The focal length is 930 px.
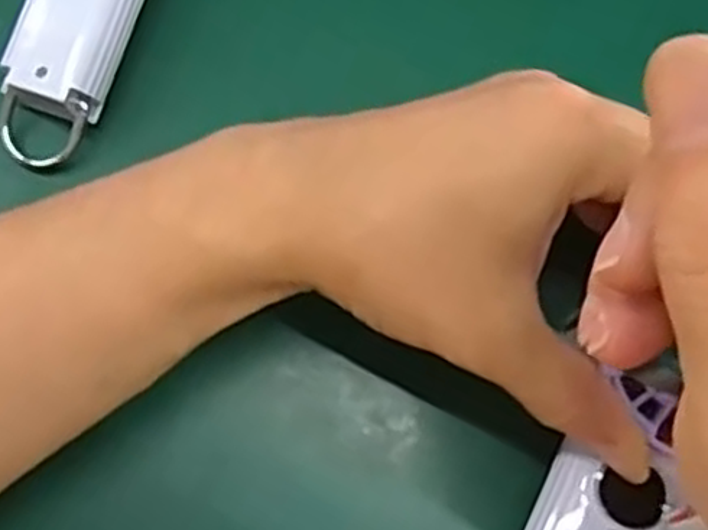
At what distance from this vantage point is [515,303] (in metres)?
0.255

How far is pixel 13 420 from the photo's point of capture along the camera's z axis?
0.272 meters

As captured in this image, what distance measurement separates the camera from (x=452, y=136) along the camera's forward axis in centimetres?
25.3

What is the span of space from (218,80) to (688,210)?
28.1 cm

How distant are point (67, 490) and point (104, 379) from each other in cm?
5.7

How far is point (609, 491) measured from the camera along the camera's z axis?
0.954ft

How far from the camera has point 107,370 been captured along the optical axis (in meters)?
0.273

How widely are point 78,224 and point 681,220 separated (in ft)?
0.559

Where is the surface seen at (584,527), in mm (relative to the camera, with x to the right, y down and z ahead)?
(69, 78, 291)

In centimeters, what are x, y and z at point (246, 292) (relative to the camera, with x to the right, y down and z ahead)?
(-3.1, 0.7, 26.6)

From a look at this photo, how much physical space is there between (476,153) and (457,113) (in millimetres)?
18

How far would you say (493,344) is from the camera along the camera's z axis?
0.851ft

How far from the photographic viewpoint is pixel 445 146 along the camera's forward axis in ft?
0.825

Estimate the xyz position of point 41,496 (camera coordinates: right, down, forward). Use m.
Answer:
(-0.104, 0.076, 0.308)

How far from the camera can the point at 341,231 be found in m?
0.249

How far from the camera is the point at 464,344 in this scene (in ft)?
0.855

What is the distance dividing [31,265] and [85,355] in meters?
0.031
